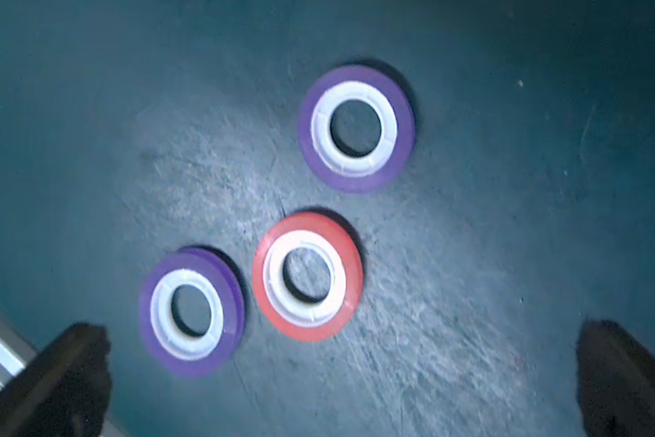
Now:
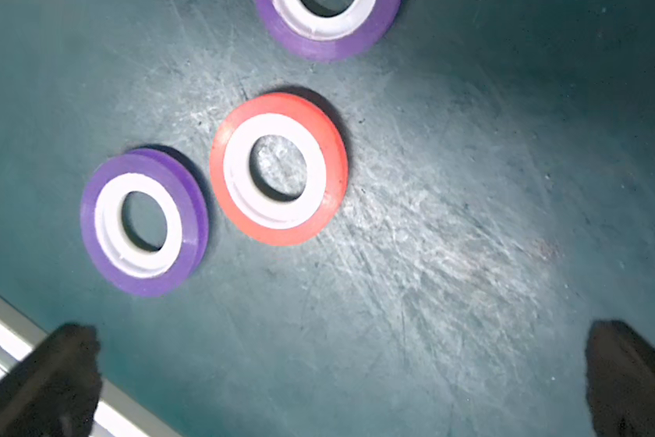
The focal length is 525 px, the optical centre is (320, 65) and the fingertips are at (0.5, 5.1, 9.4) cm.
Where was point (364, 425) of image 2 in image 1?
out of view
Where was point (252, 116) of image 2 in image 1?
[289, 231]
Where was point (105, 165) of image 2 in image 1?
[163, 260]
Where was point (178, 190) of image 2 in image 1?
[223, 286]
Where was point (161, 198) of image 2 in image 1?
[207, 292]
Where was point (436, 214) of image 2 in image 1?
[432, 324]
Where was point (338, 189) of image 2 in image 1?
[354, 296]
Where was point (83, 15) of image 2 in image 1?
[157, 135]
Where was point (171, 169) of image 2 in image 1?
[218, 268]
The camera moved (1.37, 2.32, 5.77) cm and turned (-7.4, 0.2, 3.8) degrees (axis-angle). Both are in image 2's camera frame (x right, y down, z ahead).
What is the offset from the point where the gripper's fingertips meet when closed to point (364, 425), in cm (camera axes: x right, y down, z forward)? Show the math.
Match in image 1: out of view, so can't triangulate
Depth ≈ 20.1 cm
Right of the camera ≈ 1.7 cm
Down from the camera ≈ 12.9 cm
From the fingertips = (right, down, depth) − fingertips = (1.7, 12.9, 20.1) − (0.5, 5.1, 9.4) = (1.2, 7.8, 10.7) cm
Is that point where the fingertips would close? no
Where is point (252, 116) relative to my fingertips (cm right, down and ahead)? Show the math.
Match in image 1: (289, 231)
Lens distortion: small
Corrected for the turn = (289, 231) rotated by (7.4, -0.2, -3.8) degrees = (297, 161)
Disparity in x = 297 − 252 = 45 px
Pixels from centre = 297 − 320 = -23 px
Depth = (focal length × move right − pixels from centre × move ahead) / disparity = (525 × 1.37 − (-23) × 5.77) / 45 = (719.25 − (-132.71)) / 45 = 851.96 / 45 = 18.9 cm
Right of the camera = (x − centre x) × depth / focal length = (252 − 320) × 18.9 / 525 = -2.4 cm
Down from the camera = (y − centre y) × depth / focal length = (116 − 65) × 18.9 / 525 = 1.8 cm
From the fingertips = (right, down, depth) − fingertips = (-2.4, 1.8, 18.9) − (0.5, 5.1, 9.4) = (-2.9, -3.3, 9.5) cm
Is that point where the fingertips would close? no
